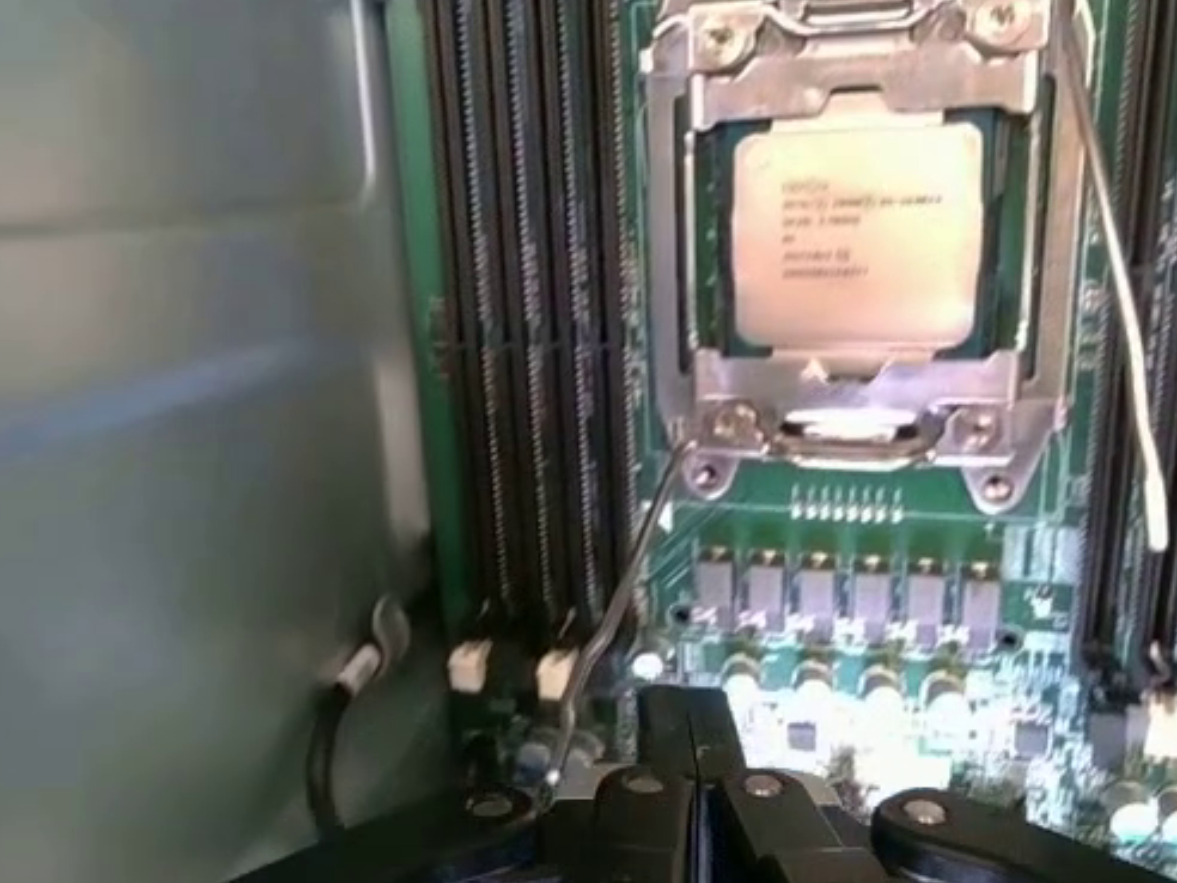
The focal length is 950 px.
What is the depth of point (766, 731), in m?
0.205
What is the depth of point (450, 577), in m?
0.215
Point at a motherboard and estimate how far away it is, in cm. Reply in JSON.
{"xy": [874, 589], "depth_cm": 18.4}
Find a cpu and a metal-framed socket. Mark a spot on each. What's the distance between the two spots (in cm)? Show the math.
Cpu: at (852, 228), depth ≈ 16.6 cm
Metal-framed socket: at (685, 228), depth ≈ 17.7 cm
Difference in the image plane ≈ 2.9 cm
Depth difference = 17.7 - 16.6 = 1.1 cm
Total distance = sqrt(difference in the image plane^2 + depth difference^2) = sqrt(2.9^2 + 1.1^2) = 3.1 cm
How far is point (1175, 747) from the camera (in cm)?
16.4
